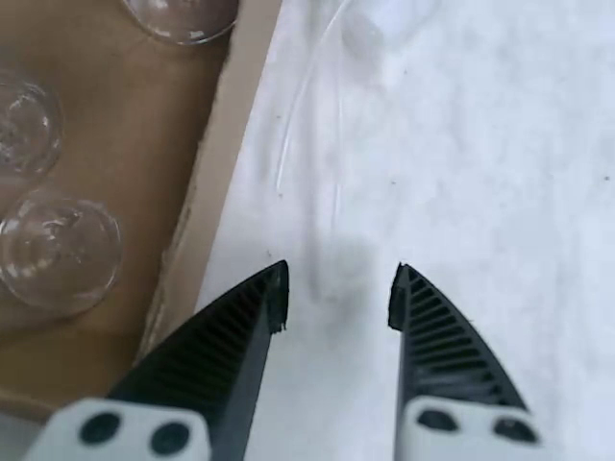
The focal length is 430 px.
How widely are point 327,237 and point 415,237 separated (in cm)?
2.9

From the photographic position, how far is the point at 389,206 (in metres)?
0.14

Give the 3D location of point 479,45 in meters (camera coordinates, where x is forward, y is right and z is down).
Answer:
(0.148, 0.055, -0.063)

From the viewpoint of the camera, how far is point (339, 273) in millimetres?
142

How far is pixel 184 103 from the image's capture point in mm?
145

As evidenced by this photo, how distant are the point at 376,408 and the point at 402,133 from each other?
3.58 inches

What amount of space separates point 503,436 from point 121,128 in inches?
5.42

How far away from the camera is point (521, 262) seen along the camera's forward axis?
5.61 inches

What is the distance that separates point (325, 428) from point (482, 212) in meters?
0.09

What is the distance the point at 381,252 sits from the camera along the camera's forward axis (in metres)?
0.14

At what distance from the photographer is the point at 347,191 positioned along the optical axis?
0.473 ft

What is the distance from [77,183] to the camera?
0.467 feet

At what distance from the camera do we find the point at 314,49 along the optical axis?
14.7 cm

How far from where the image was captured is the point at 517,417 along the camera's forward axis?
2.98 inches

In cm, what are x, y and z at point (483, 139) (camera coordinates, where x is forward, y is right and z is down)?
(14.5, 5.6, -3.0)

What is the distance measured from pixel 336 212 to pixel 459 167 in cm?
4.4

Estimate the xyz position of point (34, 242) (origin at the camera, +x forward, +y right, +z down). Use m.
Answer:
(0.140, -0.091, 0.004)

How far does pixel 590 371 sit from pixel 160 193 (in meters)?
0.15
